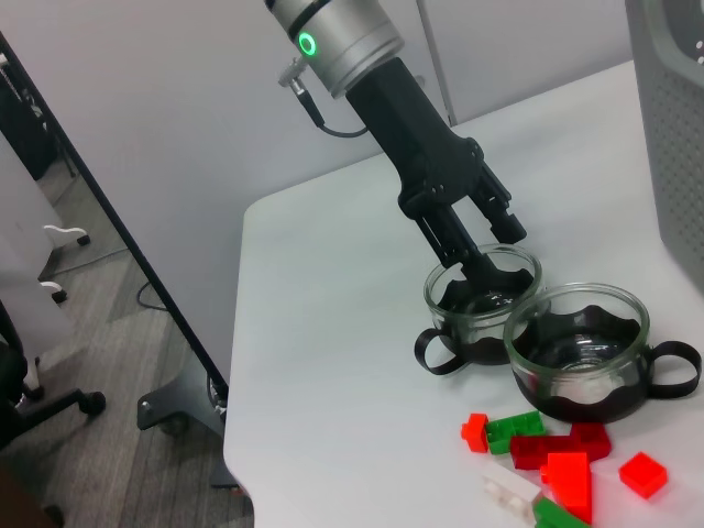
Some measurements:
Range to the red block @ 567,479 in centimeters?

32.8

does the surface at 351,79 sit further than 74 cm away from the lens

No

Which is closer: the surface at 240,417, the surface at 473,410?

surface at 473,410

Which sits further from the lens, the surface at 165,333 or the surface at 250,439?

surface at 165,333

